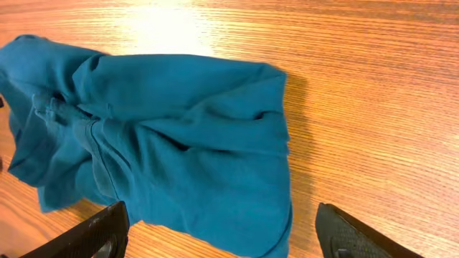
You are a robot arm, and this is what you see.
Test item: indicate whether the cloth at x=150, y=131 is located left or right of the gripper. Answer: left
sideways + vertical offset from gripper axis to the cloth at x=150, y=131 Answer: 89mm left, 44mm down
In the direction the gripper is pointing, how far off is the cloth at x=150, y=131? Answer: about 171mm
